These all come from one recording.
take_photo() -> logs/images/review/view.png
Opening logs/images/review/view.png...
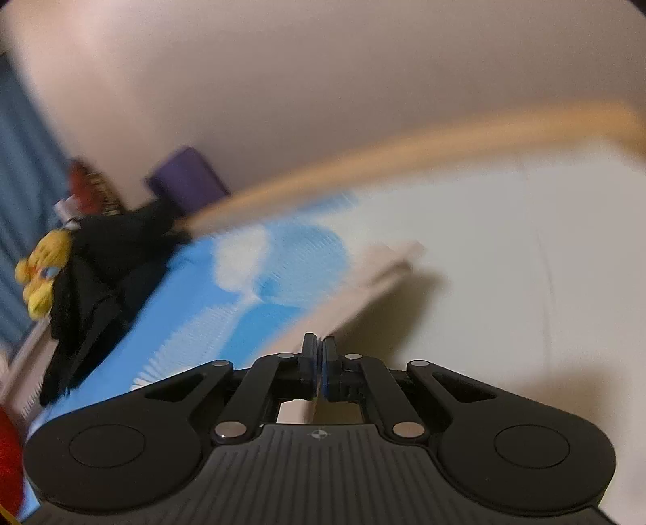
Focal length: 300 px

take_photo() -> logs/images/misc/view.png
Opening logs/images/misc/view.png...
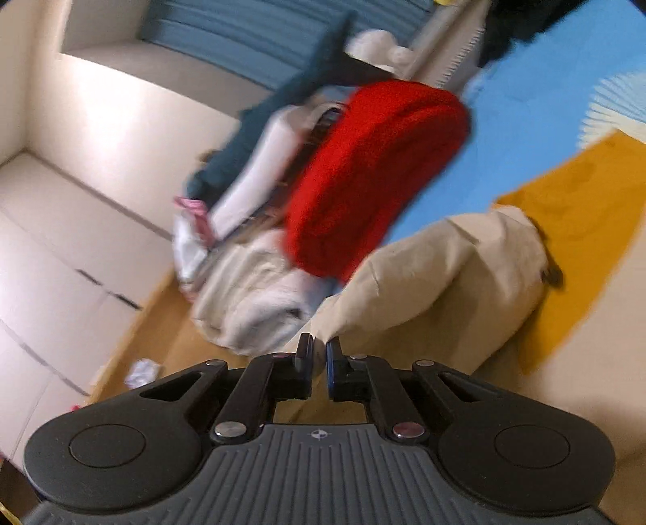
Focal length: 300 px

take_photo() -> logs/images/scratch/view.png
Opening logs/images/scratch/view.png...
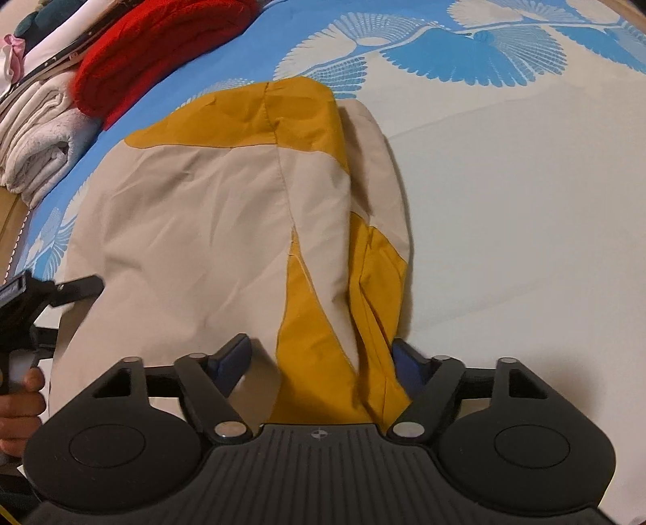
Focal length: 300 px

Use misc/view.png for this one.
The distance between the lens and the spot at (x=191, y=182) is 967 mm.
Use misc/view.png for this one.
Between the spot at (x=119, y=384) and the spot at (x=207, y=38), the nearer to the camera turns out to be the spot at (x=119, y=384).
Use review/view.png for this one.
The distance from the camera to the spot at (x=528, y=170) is 274 mm.
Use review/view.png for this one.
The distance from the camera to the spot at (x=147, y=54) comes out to 759 mm.
